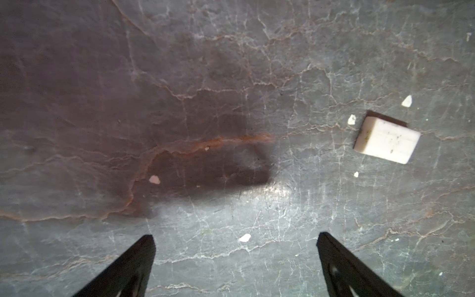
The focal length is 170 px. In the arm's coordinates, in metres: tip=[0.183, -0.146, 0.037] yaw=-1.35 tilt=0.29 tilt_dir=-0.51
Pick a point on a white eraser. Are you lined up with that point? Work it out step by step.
White eraser: at (386, 140)
Spot straight below the gripper: (228, 210)
Error right in the picture ≈ 0.115 m
Error up in the picture ≈ 0.046 m
Picture right, in the arm's axes = (cos(yaw), sin(yaw)) = (cos(-1.35), sin(-1.35)) = (0.219, -0.976)
Picture up, in the arm's axes = (-sin(yaw), cos(yaw)) = (0.976, 0.219)
Move = error right * picture right + error up * picture up = 0.115 * (0.219, -0.976) + 0.046 * (0.976, 0.219) = (0.070, -0.102) m
New position = tip + move = (0.183, -0.146) + (0.070, -0.102) = (0.253, -0.248) m
Distance to move = sqrt(0.070^2 + (-0.102)^2) = 0.124 m
Lined up (within 0.02 m)? 0.124 >= 0.02, so no
